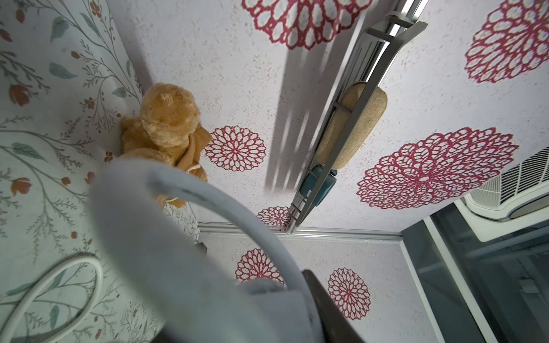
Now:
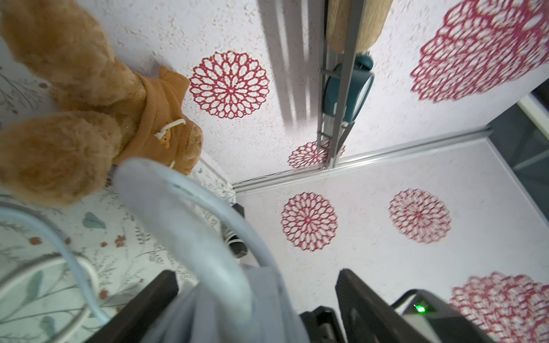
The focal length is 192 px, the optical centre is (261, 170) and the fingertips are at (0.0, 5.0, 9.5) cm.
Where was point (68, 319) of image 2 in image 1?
[66, 315]
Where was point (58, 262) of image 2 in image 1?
[82, 260]
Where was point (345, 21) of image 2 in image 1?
[329, 152]
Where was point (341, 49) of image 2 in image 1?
[323, 163]
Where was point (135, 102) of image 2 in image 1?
[181, 148]
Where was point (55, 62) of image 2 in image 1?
[172, 129]
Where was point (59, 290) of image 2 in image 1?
[70, 284]
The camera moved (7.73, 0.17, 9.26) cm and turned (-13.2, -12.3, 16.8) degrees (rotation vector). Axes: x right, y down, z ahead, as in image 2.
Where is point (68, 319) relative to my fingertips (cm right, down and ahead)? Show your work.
Match in image 1: (66, 315)
Lens distortion: small
Corrected for the turn = (66, 315) rotated by (13.2, 12.3, -16.8) degrees = (183, 272)
Disparity in x = 183 - 68 = 115 px
Pixels from centre = 183 - 261 = -78 px
Depth = (focal length * move right - pixels from centre * move ahead) / disparity = (192 * 7.73 - (-78) * 9.26) / 115 = (1484.16 - (-722.28)) / 115 = 2206.44 / 115 = 19.2 cm
Right of the camera: about -19.3 cm
Down from the camera: about 14.2 cm
Offset = (right, down, depth) - fingertips = (-19.3, 14.2, 19.2) - (0.0, 5.0, 9.5) = (-19.3, 9.2, 9.7) cm
Between the fingers? no
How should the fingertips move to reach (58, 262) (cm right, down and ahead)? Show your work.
Match in image 1: (82, 260)
Lens distortion: small
Corrected for the turn = (82, 260) rotated by (13.2, 12.3, -16.8) degrees = (177, 234)
Disparity in x = 177 - 58 = 119 px
Pixels from centre = 177 - 261 = -84 px
Depth = (focal length * move right - pixels from centre * move ahead) / disparity = (192 * 7.73 - (-84) * 9.26) / 119 = (1484.16 - (-777.84)) / 119 = 2262 / 119 = 19.0 cm
Right of the camera: about -20.1 cm
Down from the camera: about 8.6 cm
Offset = (right, down, depth) - fingertips = (-20.1, 8.6, 19.0) - (0.0, 5.0, 9.5) = (-20.1, 3.6, 9.5) cm
Between the fingers? no
